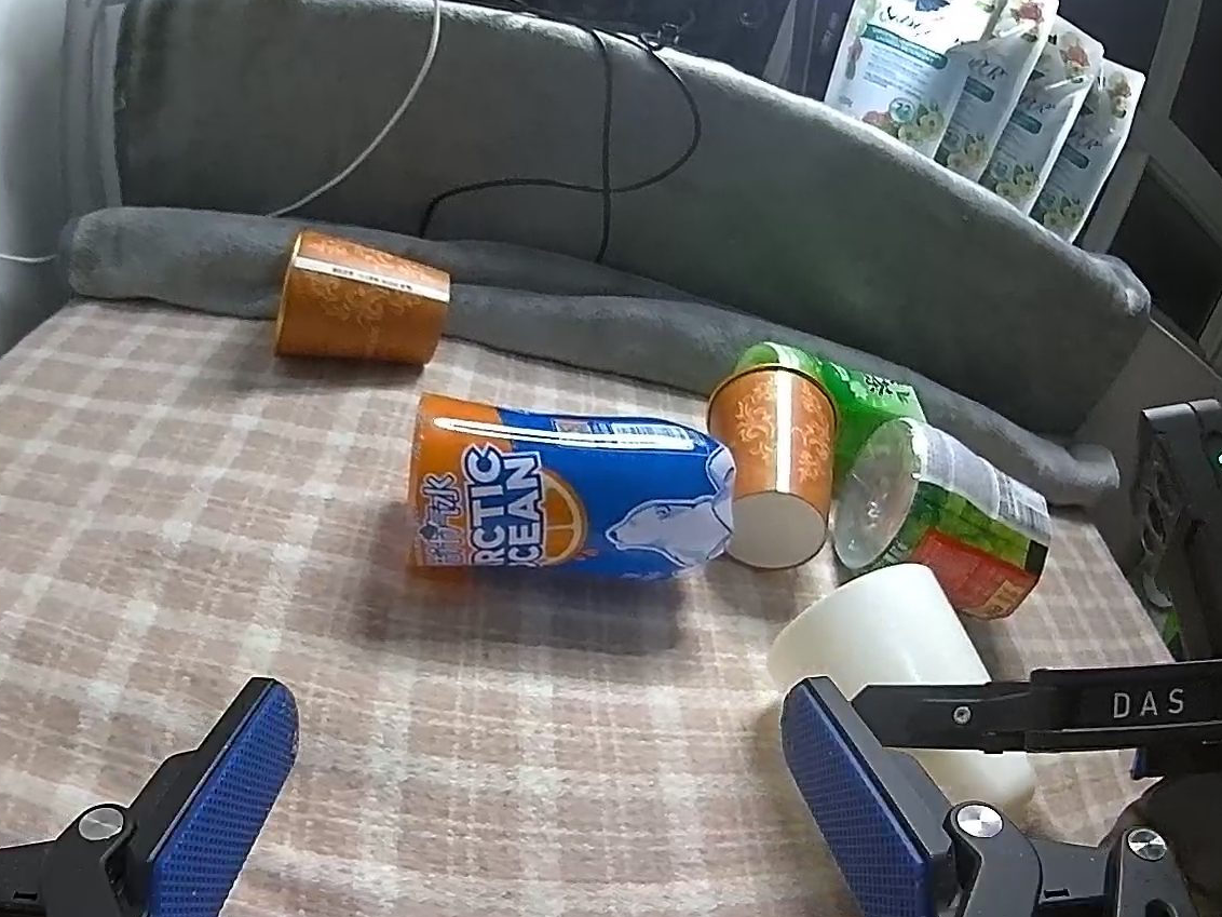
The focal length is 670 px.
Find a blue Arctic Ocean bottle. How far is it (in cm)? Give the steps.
Location: (566, 502)
Opposite edges: (567, 567), (574, 415)
Size in the image = sqrt((574 - 567)^2 + (567 - 415)^2) = 152 px
Real size: about 5.6 cm
Distance = focal length * real size / size in the image = 670 * 5.6 / 152 = 24.7 cm
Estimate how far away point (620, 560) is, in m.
0.245
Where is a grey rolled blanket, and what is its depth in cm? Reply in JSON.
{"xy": [663, 302], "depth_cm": 39.0}
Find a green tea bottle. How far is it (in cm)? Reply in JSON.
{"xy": [944, 518], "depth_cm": 25.8}
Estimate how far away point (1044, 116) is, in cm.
39.2
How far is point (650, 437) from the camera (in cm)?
24.3
